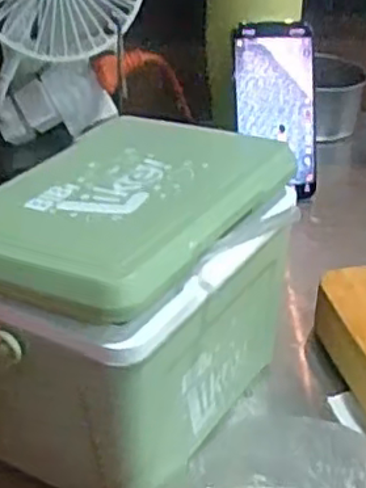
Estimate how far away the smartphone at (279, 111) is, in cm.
67.7
